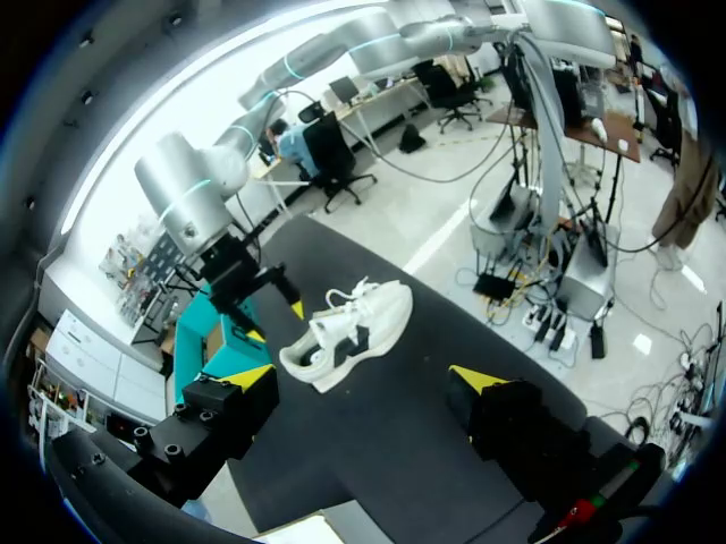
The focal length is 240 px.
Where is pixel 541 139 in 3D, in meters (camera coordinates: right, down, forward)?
(0.631, -0.491, 0.566)

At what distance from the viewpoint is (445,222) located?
5.447 feet

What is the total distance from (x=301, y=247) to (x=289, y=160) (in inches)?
69.99

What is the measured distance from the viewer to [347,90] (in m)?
2.50

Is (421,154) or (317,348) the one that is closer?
(317,348)

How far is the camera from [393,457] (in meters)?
0.32

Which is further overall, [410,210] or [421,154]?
[421,154]

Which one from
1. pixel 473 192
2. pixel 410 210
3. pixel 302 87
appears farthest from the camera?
pixel 302 87

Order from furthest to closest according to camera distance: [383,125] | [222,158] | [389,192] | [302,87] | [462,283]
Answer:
1. [383,125]
2. [302,87]
3. [389,192]
4. [462,283]
5. [222,158]

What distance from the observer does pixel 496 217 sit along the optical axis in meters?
1.03

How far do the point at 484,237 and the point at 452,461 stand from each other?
1021 millimetres

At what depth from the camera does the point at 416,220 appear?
5.984 ft

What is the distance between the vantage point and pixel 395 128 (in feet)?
11.36

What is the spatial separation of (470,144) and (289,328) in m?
2.64

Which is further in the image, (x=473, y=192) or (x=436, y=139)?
(x=436, y=139)

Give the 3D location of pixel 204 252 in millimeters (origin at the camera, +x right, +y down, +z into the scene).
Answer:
(-229, -37, 289)

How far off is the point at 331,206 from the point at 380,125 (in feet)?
6.69

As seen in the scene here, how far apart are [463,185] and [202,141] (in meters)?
2.99

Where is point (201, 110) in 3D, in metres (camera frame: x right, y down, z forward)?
(-1.989, -2.055, 1.872)

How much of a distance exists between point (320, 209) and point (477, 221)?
2.05 m

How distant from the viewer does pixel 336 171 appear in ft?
7.10

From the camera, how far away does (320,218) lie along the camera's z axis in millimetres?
2580

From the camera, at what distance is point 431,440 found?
1.030 feet
